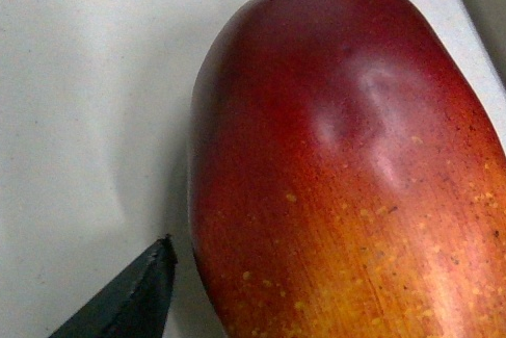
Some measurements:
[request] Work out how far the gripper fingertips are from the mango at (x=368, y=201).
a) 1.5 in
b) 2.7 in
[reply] a
